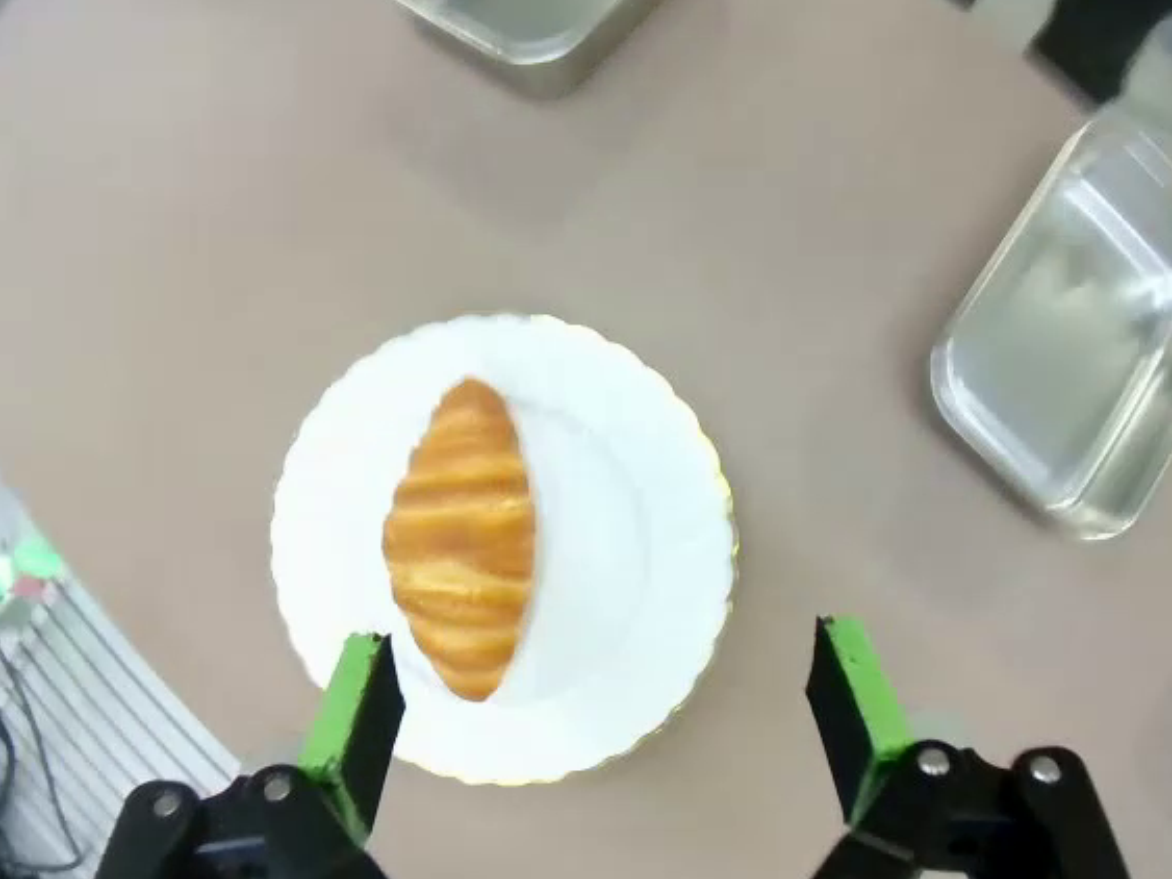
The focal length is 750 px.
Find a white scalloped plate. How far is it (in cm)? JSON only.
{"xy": [629, 525], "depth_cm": 34.0}
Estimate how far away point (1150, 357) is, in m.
0.313
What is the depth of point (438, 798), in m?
0.354
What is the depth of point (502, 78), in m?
0.358
